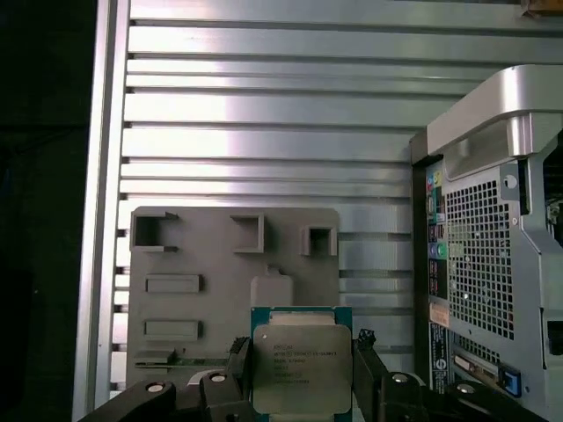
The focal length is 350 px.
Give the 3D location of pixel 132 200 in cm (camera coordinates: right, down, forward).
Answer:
(-16.1, -1.7, 37.9)

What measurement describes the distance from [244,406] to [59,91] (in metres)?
1.469

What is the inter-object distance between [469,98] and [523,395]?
0.206 metres

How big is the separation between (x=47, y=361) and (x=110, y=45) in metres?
1.191

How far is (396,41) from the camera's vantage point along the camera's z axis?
1.291ft

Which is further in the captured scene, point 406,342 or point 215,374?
point 406,342

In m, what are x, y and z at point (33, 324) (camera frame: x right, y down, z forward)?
(-0.840, 0.372, 1.173)

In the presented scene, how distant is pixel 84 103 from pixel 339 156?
1.191 m

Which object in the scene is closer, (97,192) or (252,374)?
(252,374)

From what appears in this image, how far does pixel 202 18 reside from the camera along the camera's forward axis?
15.50 inches

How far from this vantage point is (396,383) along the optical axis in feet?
0.355

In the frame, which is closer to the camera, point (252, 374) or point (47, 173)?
point (252, 374)

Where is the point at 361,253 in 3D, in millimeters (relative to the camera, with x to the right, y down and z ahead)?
(87, 41, 375)

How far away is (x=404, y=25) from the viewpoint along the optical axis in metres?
0.395

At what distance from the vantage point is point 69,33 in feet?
4.093

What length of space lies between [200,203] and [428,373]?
0.295 meters

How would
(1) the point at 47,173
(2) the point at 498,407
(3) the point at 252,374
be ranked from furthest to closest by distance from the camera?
(1) the point at 47,173 → (3) the point at 252,374 → (2) the point at 498,407

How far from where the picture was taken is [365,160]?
0.384m

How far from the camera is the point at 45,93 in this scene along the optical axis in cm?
123.4

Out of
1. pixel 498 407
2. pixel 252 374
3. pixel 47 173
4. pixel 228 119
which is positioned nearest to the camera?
pixel 498 407

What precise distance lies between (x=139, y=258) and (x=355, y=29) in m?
0.349

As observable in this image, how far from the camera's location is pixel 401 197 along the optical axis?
0.381 m

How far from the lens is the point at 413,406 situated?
9.5 cm
